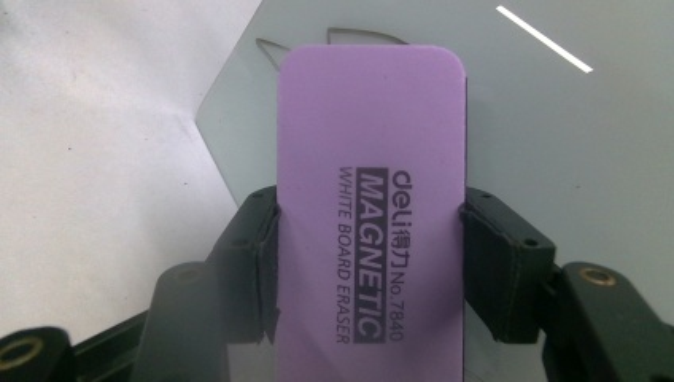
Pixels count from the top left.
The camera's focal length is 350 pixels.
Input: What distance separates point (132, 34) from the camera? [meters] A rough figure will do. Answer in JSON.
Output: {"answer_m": 0.23}
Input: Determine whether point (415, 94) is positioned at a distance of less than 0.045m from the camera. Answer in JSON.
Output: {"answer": false}
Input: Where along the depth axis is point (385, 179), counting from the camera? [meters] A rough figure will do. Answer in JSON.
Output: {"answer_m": 0.08}
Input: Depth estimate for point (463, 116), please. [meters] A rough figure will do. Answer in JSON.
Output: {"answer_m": 0.08}
